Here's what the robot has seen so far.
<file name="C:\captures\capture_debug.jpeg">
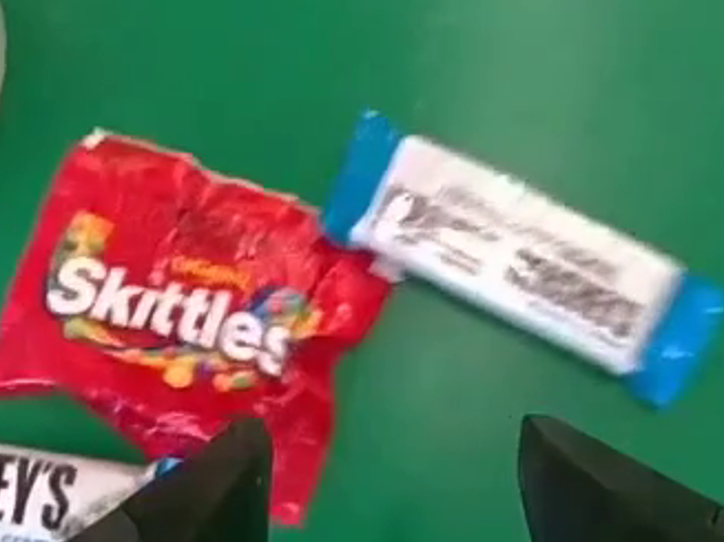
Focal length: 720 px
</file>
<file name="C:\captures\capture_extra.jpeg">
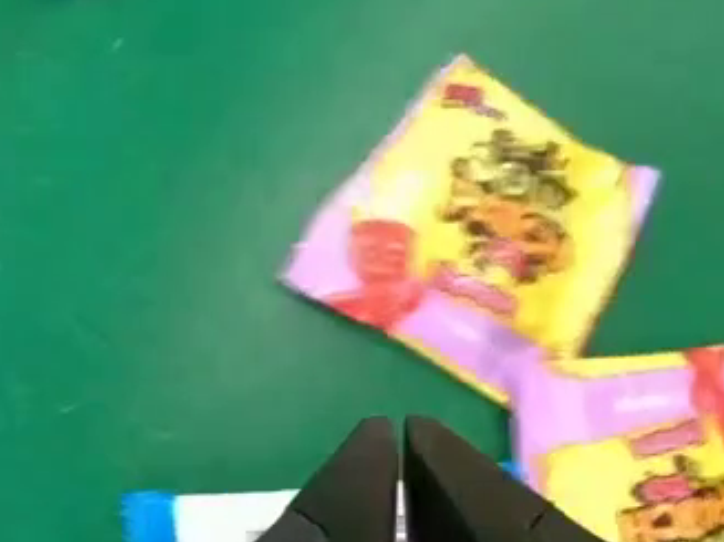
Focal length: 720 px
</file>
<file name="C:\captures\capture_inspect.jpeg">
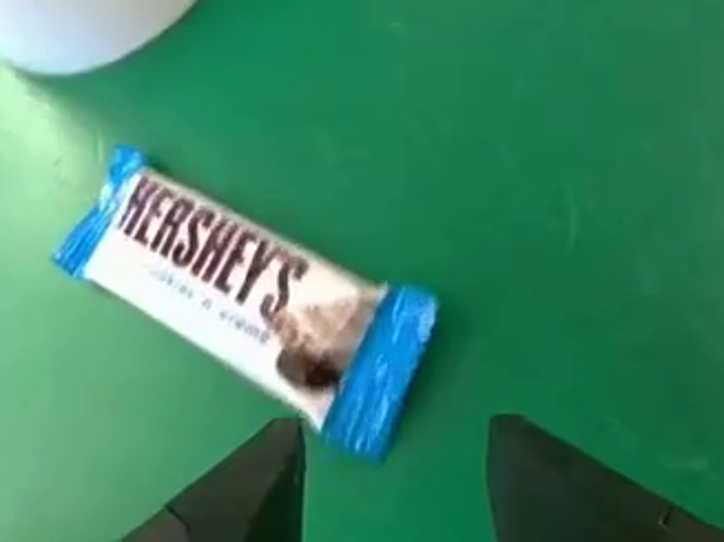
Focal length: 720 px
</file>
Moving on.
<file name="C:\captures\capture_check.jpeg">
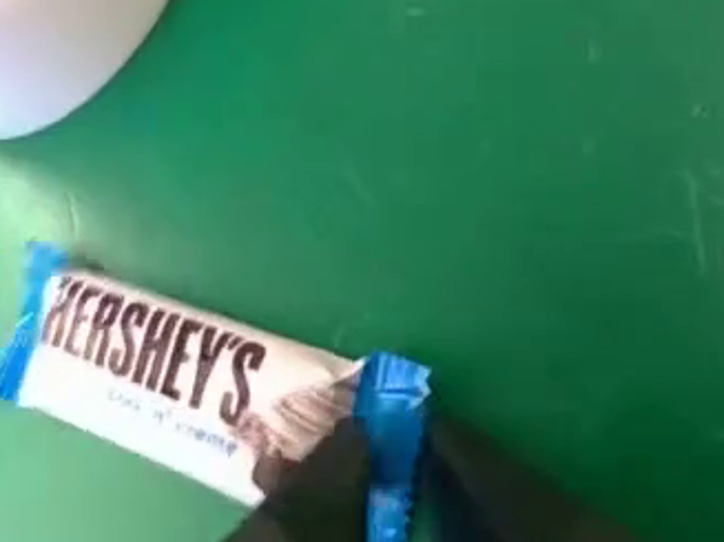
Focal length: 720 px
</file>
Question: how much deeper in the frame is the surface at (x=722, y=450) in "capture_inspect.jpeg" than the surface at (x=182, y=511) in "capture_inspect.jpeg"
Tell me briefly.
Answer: 0.045 m farther.

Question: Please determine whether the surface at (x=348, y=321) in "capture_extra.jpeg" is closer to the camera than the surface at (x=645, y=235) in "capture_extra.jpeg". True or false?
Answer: True.

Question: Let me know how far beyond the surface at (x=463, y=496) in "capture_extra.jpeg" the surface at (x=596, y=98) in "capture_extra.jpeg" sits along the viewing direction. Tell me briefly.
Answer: 0.143 m farther.

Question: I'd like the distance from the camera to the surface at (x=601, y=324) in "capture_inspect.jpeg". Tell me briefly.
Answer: It's about 0.128 m away.

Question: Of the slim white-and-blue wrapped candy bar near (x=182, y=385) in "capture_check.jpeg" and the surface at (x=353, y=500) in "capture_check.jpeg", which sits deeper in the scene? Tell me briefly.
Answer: It would be the slim white-and-blue wrapped candy bar near (x=182, y=385) in "capture_check.jpeg".

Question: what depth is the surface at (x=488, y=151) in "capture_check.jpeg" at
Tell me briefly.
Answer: I'd say 0.112 m.

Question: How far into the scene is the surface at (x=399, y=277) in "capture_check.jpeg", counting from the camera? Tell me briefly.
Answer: 0.115 m, roughly.

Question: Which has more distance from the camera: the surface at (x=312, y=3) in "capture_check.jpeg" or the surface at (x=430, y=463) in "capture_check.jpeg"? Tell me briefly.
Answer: The surface at (x=312, y=3) in "capture_check.jpeg" is more distant.

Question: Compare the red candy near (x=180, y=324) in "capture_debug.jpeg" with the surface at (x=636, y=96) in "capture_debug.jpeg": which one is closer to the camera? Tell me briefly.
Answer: The red candy near (x=180, y=324) in "capture_debug.jpeg", I think.

